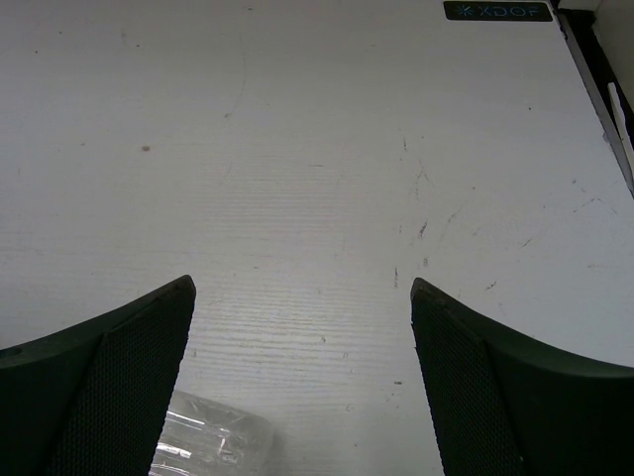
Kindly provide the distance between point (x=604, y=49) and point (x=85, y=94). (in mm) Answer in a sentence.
Taking depth into account, point (x=604, y=49) and point (x=85, y=94) are 549 mm apart.
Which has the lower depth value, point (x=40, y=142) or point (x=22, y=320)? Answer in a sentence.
Comparing point (x=40, y=142) and point (x=22, y=320), the smaller distance from the camera belongs to point (x=22, y=320).
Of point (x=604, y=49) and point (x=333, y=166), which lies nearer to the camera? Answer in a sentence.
Between point (x=604, y=49) and point (x=333, y=166), the lens is nearest to point (x=333, y=166).
